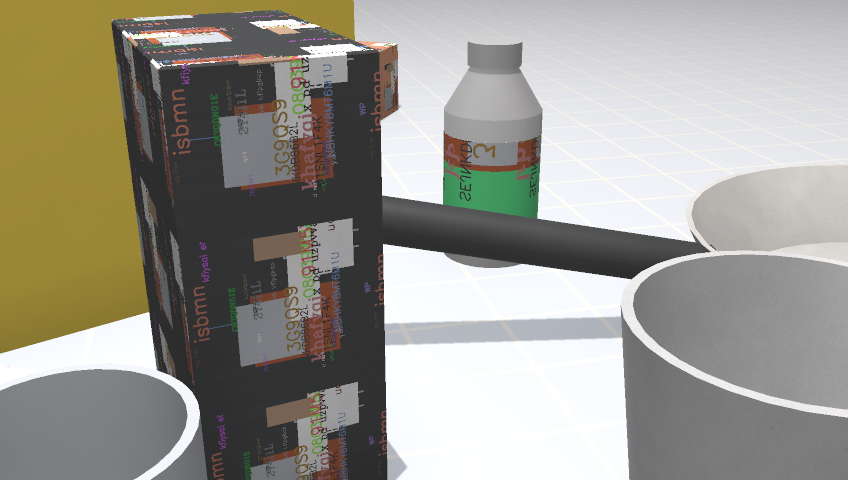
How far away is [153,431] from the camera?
0.243m

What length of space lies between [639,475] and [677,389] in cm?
3.8

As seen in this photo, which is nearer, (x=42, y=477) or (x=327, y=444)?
(x=42, y=477)

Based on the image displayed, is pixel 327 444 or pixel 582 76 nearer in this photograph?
pixel 327 444

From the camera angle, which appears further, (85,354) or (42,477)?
(85,354)

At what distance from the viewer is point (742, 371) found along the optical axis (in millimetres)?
260

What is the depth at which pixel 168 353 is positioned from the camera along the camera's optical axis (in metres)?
0.322

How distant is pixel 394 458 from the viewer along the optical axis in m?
0.334

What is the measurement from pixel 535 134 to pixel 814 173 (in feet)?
0.599

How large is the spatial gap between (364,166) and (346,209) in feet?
0.048

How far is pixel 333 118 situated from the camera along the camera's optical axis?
0.260 metres

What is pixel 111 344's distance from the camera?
41.8cm

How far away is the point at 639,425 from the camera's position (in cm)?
21.6

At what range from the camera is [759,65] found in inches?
42.15

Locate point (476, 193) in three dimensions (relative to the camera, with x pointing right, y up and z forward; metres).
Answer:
(0.029, 0.026, 0.486)

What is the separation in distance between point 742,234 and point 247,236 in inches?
13.31

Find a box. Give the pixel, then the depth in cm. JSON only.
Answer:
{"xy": [262, 235], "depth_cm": 26.3}

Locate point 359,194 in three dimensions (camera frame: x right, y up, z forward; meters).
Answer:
(-0.020, 0.014, 0.272)
